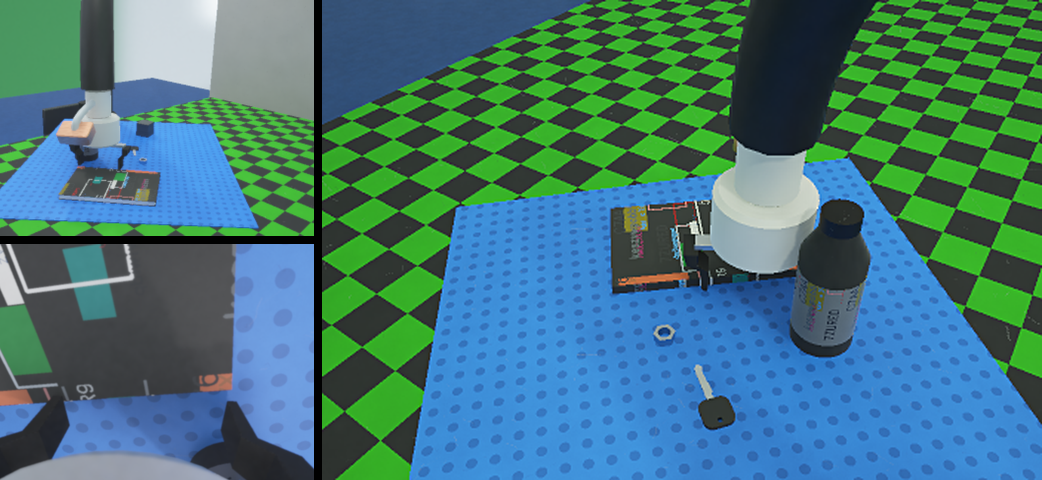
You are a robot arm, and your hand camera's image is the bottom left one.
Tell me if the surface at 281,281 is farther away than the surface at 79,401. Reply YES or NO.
NO.
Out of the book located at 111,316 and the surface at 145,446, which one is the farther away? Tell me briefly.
The surface at 145,446, I'd say.
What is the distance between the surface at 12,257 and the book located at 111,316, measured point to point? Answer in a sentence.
I'd say 4.1 centimeters.
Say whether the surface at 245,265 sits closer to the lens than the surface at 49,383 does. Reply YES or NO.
YES.
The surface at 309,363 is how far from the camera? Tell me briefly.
Depth: 10.0 centimeters.
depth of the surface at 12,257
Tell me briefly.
About 8.0 centimeters.
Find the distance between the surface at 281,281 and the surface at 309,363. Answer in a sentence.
It's about 4.3 centimeters.
